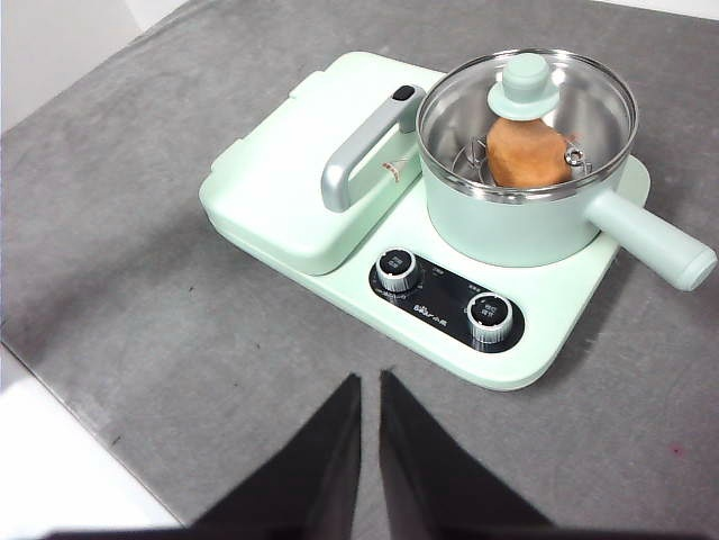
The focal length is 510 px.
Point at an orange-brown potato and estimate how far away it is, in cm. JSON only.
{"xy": [525, 151], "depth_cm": 37.3}
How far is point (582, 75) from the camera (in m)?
0.388
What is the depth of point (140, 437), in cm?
44.8
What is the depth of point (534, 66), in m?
0.343
